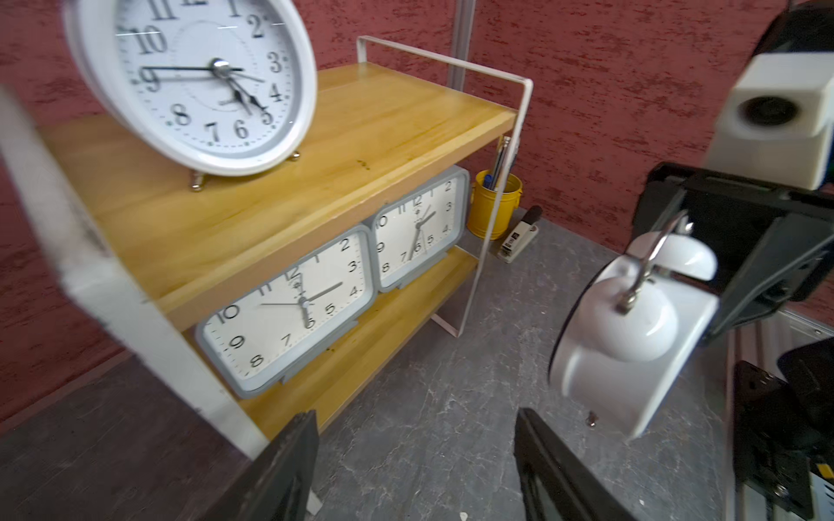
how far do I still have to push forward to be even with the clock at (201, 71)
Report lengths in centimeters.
8
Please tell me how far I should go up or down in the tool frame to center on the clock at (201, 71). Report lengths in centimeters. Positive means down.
-10
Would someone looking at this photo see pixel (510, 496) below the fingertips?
yes
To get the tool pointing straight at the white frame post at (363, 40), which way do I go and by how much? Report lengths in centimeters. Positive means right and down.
(-6, -14)
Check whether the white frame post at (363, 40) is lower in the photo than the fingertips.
no
